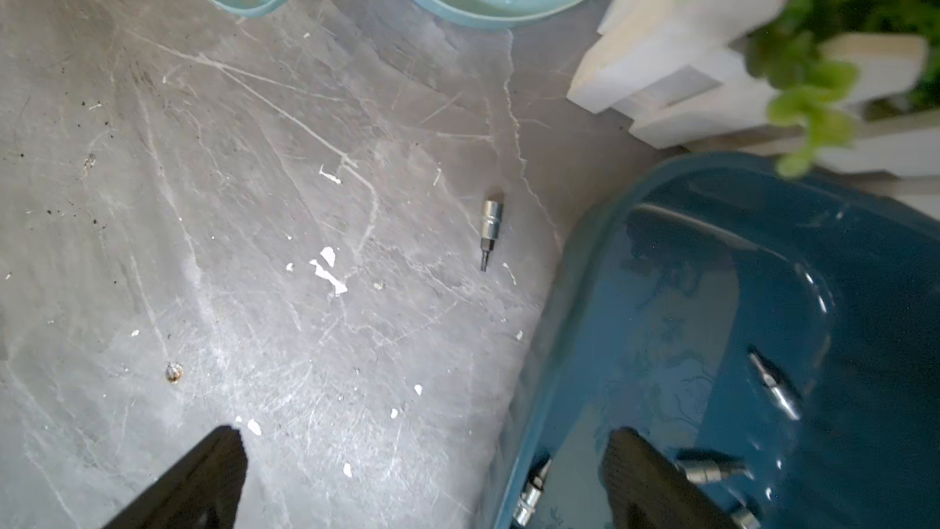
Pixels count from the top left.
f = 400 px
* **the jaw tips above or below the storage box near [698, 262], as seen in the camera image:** below
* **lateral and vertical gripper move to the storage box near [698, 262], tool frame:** 143mm to the right; 23mm down
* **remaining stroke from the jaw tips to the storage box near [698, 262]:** 115mm
